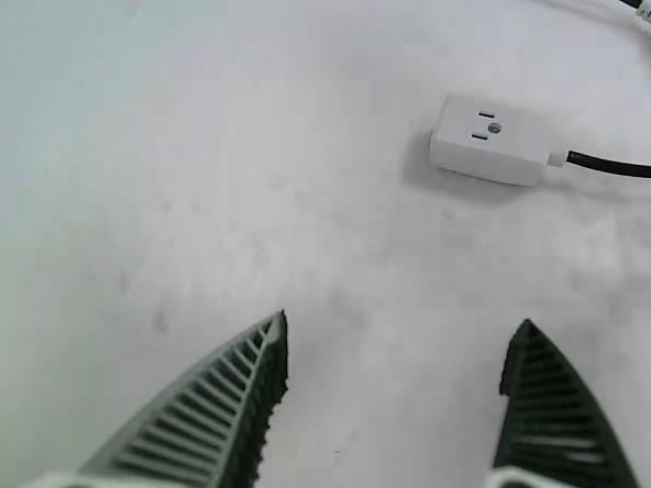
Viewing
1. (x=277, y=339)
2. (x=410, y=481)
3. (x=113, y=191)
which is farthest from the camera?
(x=113, y=191)

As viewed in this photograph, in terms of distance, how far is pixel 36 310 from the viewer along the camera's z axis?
0.753 feet

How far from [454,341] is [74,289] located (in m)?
0.173

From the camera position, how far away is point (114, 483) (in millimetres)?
75

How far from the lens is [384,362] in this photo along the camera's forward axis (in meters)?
0.201

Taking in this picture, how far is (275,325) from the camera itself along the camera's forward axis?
0.117 meters

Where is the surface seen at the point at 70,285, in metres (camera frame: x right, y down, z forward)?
(-0.120, 0.019, 0.233)

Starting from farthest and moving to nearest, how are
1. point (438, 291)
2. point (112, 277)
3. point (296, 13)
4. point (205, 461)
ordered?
point (296, 13) > point (112, 277) > point (438, 291) > point (205, 461)

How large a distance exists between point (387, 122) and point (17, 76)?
0.753 ft

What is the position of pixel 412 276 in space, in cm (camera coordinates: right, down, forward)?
(3.8, 1.4, 21.4)

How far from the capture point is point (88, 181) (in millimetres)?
258

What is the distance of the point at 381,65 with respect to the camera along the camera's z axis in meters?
0.266

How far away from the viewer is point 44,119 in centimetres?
28.1

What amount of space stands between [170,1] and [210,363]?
0.929 feet

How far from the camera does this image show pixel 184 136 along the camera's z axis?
0.263m

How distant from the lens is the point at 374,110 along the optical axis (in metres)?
0.254

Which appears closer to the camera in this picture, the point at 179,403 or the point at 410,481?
the point at 179,403

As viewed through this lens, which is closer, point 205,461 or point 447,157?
point 205,461

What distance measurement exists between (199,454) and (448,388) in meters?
0.131

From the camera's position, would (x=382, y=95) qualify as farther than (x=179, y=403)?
Yes

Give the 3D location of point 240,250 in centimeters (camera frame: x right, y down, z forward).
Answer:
(-4.0, 0.3, 23.0)

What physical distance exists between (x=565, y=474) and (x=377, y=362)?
12.3cm

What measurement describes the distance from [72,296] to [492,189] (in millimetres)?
200
